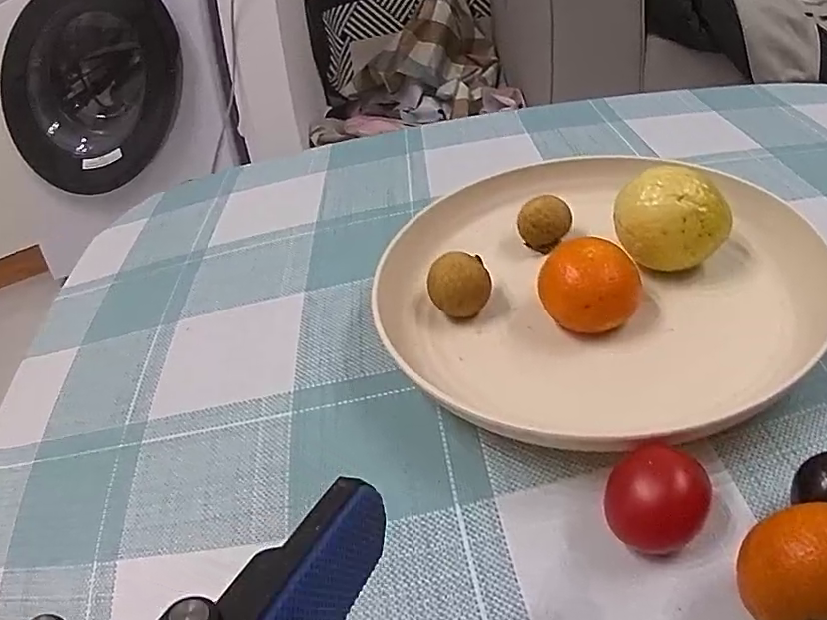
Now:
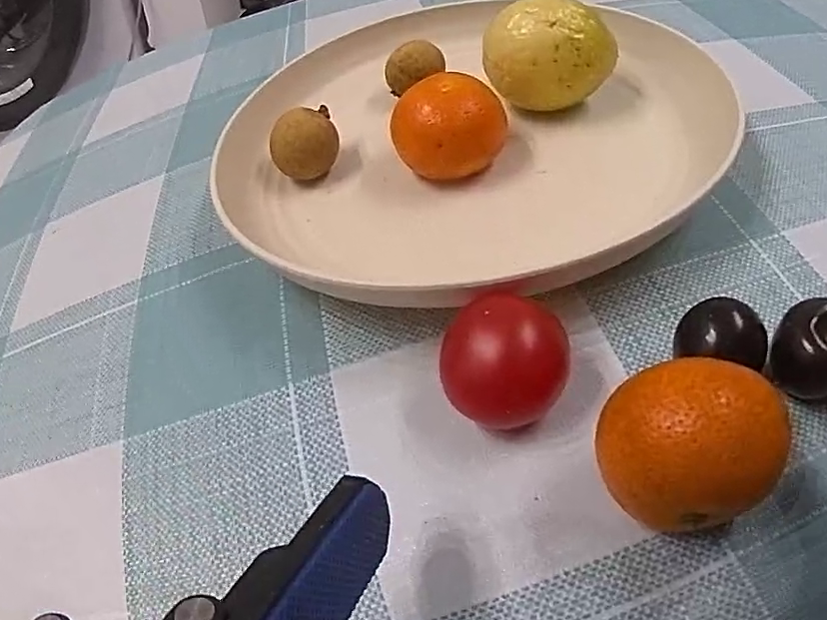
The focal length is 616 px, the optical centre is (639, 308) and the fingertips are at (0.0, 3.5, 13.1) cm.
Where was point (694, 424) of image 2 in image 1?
[821, 554]
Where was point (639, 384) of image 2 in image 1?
[777, 524]
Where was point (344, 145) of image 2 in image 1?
[493, 290]
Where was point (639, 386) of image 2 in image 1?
[777, 526]
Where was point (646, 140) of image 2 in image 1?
[758, 303]
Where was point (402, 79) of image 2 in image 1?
[534, 231]
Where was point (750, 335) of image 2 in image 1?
out of view
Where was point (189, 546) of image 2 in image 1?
out of view
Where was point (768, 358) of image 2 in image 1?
out of view
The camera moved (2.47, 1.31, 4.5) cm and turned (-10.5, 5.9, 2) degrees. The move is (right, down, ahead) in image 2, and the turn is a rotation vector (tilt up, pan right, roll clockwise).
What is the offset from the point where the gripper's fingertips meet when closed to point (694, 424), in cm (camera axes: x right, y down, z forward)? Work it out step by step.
In image 1: (821, 554)
Lens distortion: too large to triangulate
Depth: about 13.7 cm
Right of the camera = (x - centre x) * depth / focal length = (694 - 639) * 13.7 / 616 = 1.2 cm
Down from the camera = (y - centre y) * depth / focal length = (424 - 308) * 13.7 / 616 = 2.6 cm
Offset = (right, down, depth) - fingertips = (1.2, 2.6, 13.7) - (0.0, 3.5, 13.1) = (1.2, -0.9, 0.6) cm
Would closing now pinch that exact spot? maybe
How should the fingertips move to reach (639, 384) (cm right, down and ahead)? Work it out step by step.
In image 1: (777, 524)
Lens distortion: too large to triangulate
Depth: about 14.7 cm
Right of the camera = (x - centre x) * depth / focal length = (639 - 639) * 14.7 / 616 = 0.0 cm
Down from the camera = (y - centre y) * depth / focal length = (384 - 308) * 14.7 / 616 = 1.8 cm
Offset = (right, down, depth) - fingertips = (0.0, 1.8, 14.7) - (0.0, 3.5, 13.1) = (0.0, -1.7, 1.6) cm
Would closing now pinch that exact spot? no
